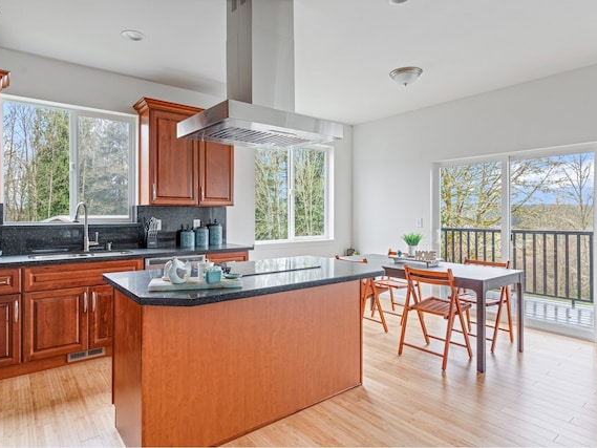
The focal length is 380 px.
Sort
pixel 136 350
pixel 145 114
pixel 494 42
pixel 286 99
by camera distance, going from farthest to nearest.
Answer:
pixel 145 114, pixel 494 42, pixel 286 99, pixel 136 350

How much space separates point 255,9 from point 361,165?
3.88 metres

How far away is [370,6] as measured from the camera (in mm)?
2643

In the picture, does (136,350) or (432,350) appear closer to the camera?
(136,350)

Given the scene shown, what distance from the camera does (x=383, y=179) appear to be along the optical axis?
18.8 feet

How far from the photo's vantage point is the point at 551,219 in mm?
4156

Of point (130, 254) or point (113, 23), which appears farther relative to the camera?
point (130, 254)

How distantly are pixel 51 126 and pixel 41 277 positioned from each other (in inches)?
59.1

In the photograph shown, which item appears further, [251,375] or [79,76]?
[79,76]

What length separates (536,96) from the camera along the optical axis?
13.4 ft

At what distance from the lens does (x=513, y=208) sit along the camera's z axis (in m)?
4.43

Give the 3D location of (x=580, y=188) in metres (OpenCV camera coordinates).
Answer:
(2.87, -0.36, 3.96)

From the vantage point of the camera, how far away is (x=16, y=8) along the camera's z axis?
2.58 meters

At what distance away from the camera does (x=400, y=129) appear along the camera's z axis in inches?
215

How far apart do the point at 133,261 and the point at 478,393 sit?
2933mm

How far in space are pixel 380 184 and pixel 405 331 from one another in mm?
2589

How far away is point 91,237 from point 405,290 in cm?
414

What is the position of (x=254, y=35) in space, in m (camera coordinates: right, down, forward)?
(-0.28, -1.21, 2.43)

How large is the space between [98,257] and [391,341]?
2844 mm

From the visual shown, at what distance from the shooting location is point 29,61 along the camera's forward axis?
3325 millimetres

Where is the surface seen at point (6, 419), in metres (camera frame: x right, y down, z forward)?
(-1.81, 1.21, 2.31)

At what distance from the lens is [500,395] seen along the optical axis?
2.69m

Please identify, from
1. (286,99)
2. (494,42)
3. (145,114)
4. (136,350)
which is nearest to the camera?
(136,350)
